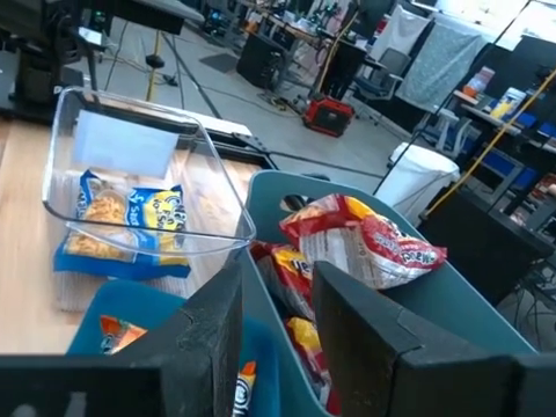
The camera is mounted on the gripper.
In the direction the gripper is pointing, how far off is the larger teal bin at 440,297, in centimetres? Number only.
20.4
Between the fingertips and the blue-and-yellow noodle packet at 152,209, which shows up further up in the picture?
the blue-and-yellow noodle packet at 152,209
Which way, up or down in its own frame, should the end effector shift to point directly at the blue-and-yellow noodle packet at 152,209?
down
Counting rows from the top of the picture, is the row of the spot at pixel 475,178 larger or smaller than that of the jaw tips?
smaller
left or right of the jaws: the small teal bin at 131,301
left
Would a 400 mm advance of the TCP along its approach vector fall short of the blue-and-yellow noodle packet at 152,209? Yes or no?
no
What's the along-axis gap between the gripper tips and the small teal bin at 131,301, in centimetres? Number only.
11.6
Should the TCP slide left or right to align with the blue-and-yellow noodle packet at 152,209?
left
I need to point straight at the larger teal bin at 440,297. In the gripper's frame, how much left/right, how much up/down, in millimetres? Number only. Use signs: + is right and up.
(172, -144)
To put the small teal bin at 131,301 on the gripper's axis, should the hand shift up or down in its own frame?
down
